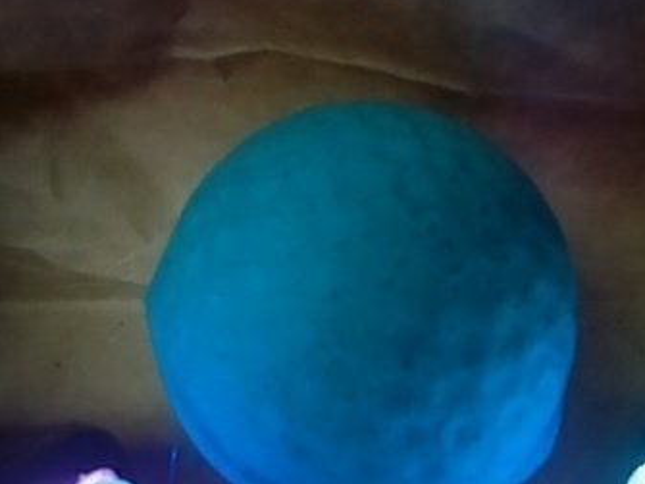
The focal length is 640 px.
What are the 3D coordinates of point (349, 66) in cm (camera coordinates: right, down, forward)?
(0.3, -1.9, 7.0)

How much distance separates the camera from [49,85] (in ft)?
0.250

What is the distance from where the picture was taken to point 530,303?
0.178 feet

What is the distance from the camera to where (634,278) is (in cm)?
7.7

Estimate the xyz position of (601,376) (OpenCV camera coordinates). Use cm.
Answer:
(3.3, 1.6, 7.4)

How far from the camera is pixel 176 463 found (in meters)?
0.076

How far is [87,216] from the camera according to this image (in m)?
0.082

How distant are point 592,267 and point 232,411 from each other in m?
0.048

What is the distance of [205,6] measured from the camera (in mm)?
63

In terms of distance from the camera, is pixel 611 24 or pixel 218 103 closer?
pixel 611 24

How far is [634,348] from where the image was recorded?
7.4 cm

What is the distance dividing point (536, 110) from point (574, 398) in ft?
0.112

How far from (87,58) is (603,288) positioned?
0.215 ft

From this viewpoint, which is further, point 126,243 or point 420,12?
point 126,243

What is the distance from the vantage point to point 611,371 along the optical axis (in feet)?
0.242

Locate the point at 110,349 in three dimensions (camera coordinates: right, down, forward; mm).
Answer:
(-27, 14, 82)

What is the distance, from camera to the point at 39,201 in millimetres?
81

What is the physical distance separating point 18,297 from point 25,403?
1.4 centimetres

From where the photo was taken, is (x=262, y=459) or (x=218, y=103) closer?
(x=262, y=459)
